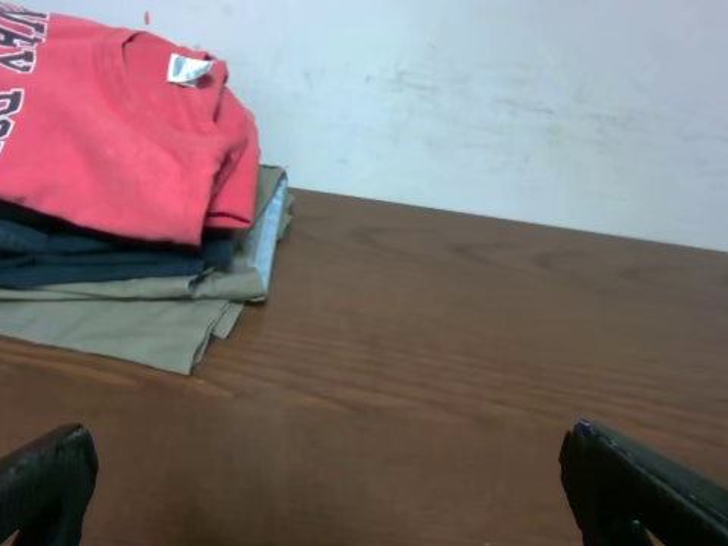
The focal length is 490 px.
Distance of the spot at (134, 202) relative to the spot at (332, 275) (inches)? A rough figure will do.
7
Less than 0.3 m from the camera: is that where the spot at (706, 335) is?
no
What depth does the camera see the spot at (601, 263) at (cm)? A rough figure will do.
58
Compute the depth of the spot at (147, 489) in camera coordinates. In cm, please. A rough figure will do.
25
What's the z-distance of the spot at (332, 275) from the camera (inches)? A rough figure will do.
18
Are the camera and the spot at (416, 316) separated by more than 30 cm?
yes
